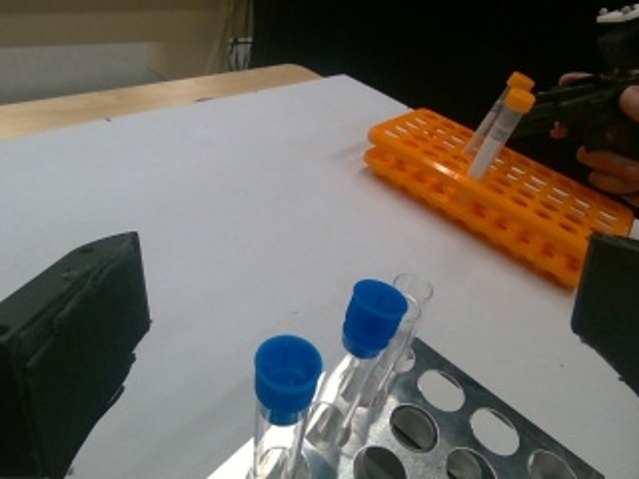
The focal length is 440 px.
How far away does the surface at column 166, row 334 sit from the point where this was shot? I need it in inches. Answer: 9.9 inches
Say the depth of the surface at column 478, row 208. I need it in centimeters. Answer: 40.7 centimeters
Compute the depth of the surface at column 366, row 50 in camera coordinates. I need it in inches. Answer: 54.1 inches
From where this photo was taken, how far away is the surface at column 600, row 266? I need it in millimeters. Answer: 85 millimeters
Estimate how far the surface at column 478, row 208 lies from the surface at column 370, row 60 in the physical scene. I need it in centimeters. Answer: 110.4 centimeters
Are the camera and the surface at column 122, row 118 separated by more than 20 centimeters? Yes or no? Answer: yes
